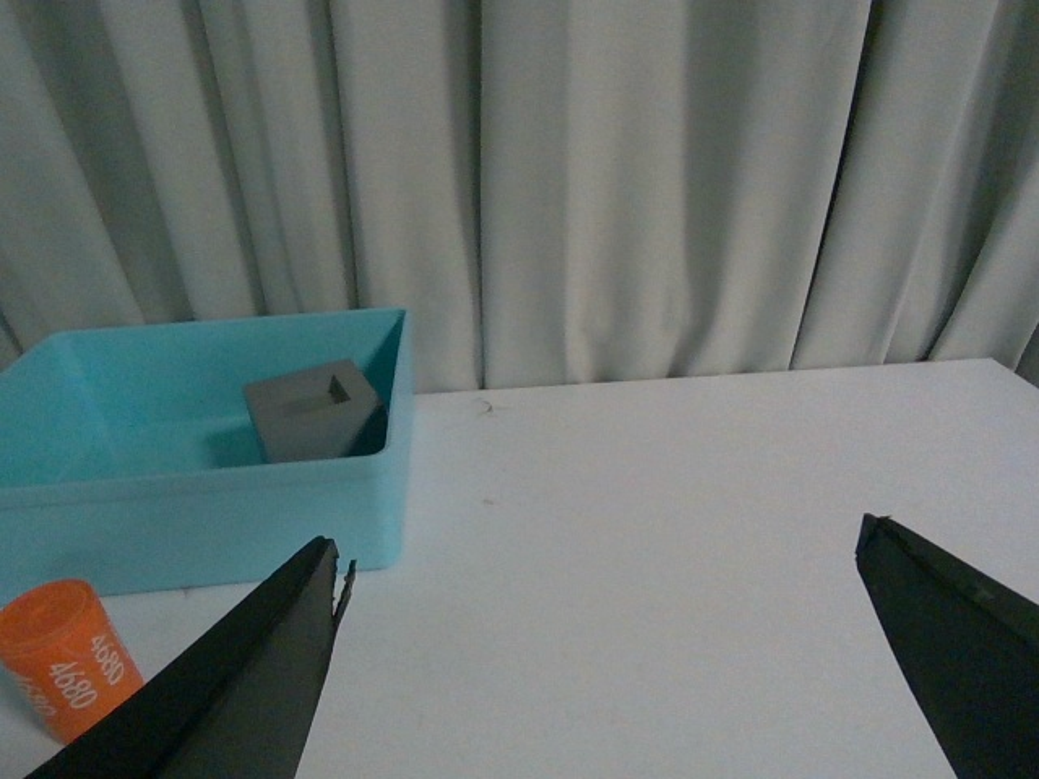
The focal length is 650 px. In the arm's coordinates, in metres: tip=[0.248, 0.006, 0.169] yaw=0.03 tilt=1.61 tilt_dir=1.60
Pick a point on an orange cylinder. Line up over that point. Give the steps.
Orange cylinder: pixel (70, 664)
Going straight down, the gripper lands: below the picture
Gap right in the picture ≈ -0.238 m
Gap up in the picture ≈ 0.140 m
Picture right, in the arm's axes = (cos(yaw), sin(yaw)) = (cos(0.03), sin(0.03)) = (1.000, 0.030)
Picture up, in the arm's axes = (-sin(yaw), cos(yaw)) = (-0.030, 1.000)
Move = gap right × picture right + gap up × picture up = -0.238 × (1.000, 0.030) + 0.140 × (-0.030, 1.000) = (-0.242, 0.133) m
New position = tip + move = (0.248, 0.006) + (-0.242, 0.133) = (0.006, 0.139) m
Distance to move = √((-0.242)² + 0.133²) = 0.276 m
Lined up before the move (within 0.02 m)? 0.276 ≥ 0.02, so no
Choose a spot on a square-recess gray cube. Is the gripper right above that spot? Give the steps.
Square-recess gray cube: pixel (322, 413)
Going straight down, the gripper lands: below the picture
Gap right in the picture ≈ -0.160 m
Gap up in the picture ≈ 0.334 m
Picture right, in the arm's axes = (cos(yaw), sin(yaw)) = (cos(0.03), sin(0.03)) = (1.000, 0.030)
Picture up, in the arm's axes = (-sin(yaw), cos(yaw)) = (-0.030, 1.000)
Move = gap right × picture right + gap up × picture up = -0.160 × (1.000, 0.030) + 0.334 × (-0.030, 1.000) = (-0.170, 0.329) m
New position = tip + move = (0.248, 0.006) + (-0.170, 0.329) = (0.078, 0.335) m
Distance to move = √((-0.170)² + 0.329²) = 0.370 m
Lined up (within 0.02 m)? 0.370 ≥ 0.02, so no
